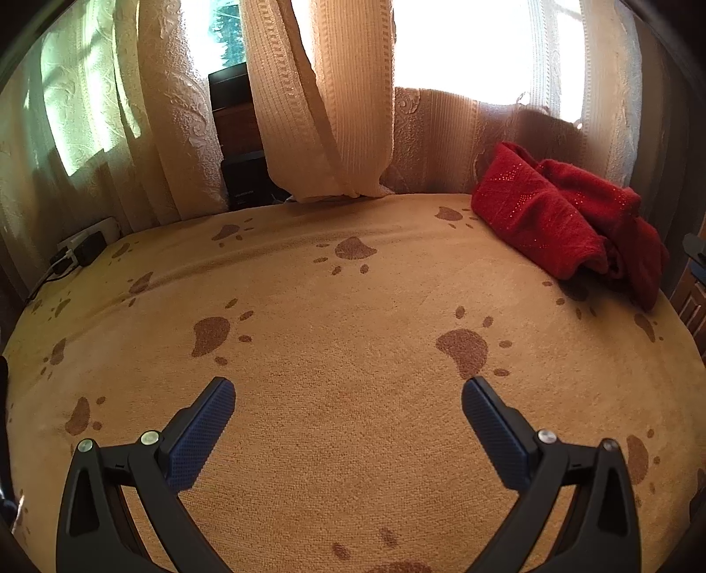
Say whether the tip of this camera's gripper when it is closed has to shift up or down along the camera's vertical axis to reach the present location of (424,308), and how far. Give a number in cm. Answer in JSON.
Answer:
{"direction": "up", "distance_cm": 2.9}

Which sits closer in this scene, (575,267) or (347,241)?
(575,267)

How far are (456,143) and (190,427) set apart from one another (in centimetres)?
44.4

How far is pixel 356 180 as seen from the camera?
0.302 m

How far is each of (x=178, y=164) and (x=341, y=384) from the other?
35.2cm

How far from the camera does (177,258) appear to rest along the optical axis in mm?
293

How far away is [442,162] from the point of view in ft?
1.197

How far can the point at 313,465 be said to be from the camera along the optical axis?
129 mm

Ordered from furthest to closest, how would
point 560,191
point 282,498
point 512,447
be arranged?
point 560,191, point 282,498, point 512,447

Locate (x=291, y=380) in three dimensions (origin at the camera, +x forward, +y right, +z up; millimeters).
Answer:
(171, -37, -52)

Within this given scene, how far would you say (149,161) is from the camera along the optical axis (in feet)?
0.903

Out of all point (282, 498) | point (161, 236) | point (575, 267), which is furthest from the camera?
point (161, 236)

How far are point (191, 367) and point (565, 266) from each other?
33.3 cm

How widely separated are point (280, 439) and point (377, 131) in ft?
0.986

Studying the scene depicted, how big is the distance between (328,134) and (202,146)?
17.9 cm

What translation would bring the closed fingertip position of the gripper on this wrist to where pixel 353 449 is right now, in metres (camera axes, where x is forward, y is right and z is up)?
(0.004, 0.003, -0.048)

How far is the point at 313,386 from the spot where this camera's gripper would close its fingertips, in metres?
0.046

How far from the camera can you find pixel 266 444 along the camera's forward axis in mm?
138

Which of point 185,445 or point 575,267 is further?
point 575,267

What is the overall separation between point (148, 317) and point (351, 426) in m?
0.226

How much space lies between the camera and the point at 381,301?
218 mm

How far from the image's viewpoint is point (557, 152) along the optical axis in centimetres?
33.1

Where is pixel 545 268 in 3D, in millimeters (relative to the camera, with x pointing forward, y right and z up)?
(232, 211, 35)

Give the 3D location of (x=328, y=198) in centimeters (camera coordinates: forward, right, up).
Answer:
(34.7, -2.6, 13.8)

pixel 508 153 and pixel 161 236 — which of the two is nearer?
pixel 508 153

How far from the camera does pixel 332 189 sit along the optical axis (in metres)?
0.309

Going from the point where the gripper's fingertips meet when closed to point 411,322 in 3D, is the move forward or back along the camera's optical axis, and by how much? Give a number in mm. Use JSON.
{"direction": "forward", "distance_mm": 70}
